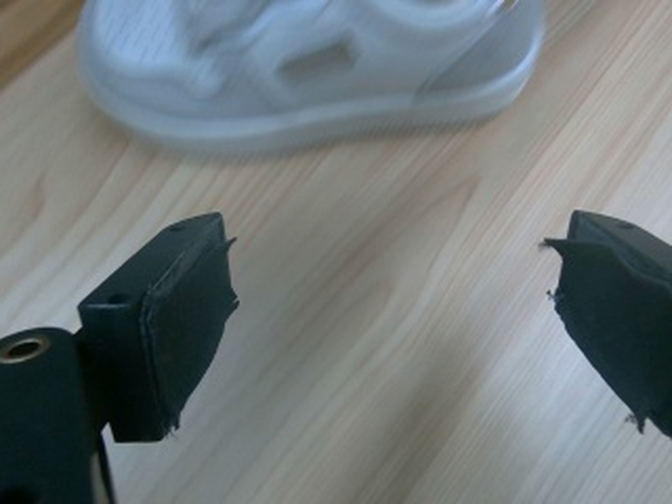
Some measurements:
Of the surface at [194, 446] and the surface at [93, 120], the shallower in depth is the surface at [194, 446].
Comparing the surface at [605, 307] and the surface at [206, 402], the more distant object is the surface at [206, 402].
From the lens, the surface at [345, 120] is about 0.164 metres away.
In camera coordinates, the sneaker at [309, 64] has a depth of 0.144 metres.
